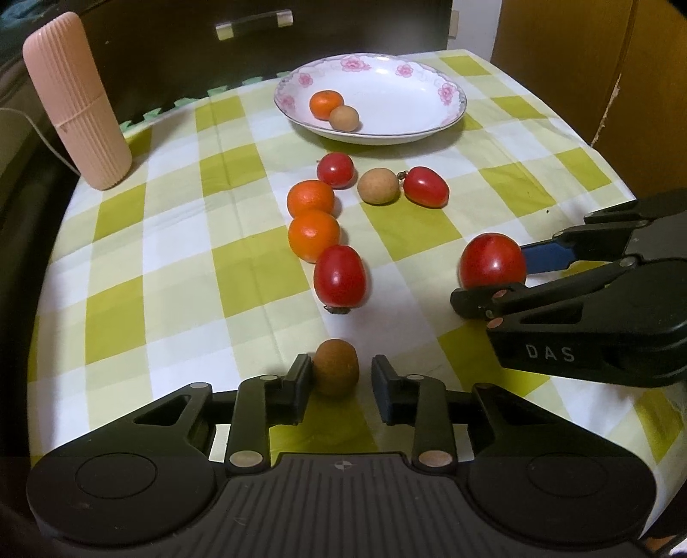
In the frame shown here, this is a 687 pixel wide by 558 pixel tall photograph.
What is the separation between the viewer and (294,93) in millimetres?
282

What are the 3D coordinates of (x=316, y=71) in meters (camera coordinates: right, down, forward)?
(-0.029, -0.245, 0.299)

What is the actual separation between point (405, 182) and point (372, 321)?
0.11 m

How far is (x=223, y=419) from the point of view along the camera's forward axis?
0.307ft

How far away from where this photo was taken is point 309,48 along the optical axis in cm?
33.1

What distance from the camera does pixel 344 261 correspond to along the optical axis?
6.83 inches

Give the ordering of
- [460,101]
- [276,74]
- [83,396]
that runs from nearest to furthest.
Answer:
[83,396]
[460,101]
[276,74]

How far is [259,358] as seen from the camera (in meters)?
0.17

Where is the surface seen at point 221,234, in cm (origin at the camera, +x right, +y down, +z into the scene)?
(-8.8, -4.0, 21.9)

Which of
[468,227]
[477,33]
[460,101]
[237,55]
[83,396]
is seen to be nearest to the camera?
[83,396]

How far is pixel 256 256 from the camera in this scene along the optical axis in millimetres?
210

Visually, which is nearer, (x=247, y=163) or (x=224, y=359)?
(x=224, y=359)

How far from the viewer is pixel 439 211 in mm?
229

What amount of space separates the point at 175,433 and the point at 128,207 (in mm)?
256

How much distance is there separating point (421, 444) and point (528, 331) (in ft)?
0.19

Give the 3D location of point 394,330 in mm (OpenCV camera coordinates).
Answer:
(30, 23, 184)

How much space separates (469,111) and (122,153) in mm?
371

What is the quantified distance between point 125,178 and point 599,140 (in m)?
0.92

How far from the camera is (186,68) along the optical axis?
297 mm

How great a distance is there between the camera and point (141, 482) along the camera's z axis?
4.6 centimetres

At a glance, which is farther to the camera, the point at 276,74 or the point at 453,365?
the point at 276,74

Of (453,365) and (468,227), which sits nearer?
(453,365)

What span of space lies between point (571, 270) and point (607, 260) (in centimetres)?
7.8
